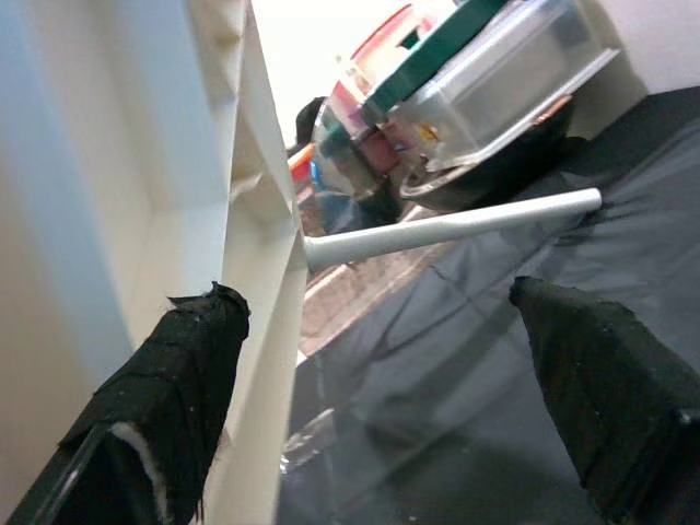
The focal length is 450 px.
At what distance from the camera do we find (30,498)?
0.055m

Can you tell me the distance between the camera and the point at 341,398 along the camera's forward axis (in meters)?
0.534

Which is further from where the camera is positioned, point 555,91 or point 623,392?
point 555,91

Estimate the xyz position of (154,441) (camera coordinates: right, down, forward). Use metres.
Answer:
(-0.027, 0.025, 0.061)

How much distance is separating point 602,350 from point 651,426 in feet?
0.046

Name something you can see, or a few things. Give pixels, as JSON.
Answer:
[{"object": "green lid", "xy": [440, 56]}]

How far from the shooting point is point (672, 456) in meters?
0.060

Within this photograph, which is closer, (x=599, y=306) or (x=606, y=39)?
(x=599, y=306)

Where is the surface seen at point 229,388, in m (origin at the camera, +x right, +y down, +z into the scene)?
(-0.026, 0.026, 0.092)

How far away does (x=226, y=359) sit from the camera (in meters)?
0.088

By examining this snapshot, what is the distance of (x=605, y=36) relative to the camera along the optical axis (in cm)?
61.5

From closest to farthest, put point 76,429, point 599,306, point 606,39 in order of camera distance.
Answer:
1. point 76,429
2. point 599,306
3. point 606,39

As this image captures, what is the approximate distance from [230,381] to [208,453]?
0.015 meters

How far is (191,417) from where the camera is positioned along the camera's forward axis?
7.1 cm

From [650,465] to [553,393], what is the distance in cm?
2.5

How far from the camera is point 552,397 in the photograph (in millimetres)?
88

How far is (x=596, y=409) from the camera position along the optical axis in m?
0.075

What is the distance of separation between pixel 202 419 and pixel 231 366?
0.017 m
